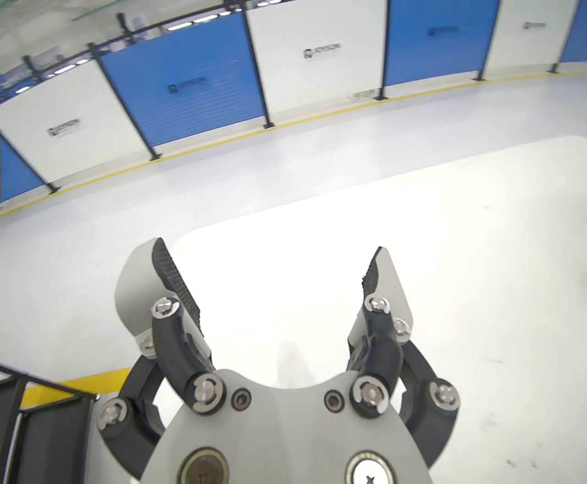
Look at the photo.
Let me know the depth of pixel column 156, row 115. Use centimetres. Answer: 232.3 cm
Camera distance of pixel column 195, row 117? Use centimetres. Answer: 242.5 cm
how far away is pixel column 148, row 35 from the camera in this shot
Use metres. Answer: 1.997 m
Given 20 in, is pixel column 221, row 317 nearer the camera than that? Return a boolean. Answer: true
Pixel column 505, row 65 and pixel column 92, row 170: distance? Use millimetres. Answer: 5393 mm
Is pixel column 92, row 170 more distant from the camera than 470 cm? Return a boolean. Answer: false
